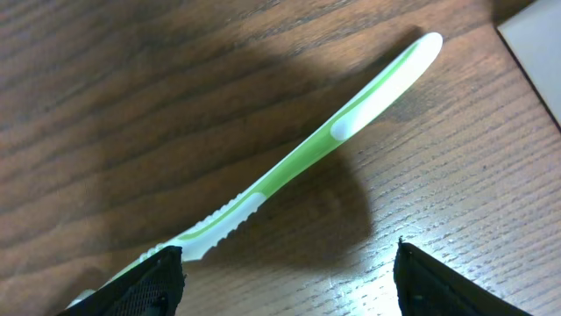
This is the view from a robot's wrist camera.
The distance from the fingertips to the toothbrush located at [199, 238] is 3.3 centimetres.
